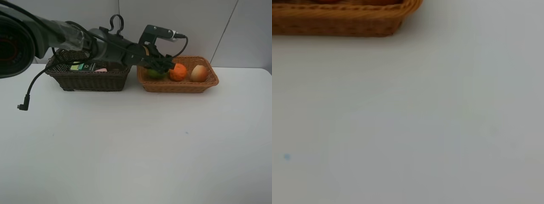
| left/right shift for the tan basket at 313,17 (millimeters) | 100 to the left |
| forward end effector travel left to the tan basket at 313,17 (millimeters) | 387 |
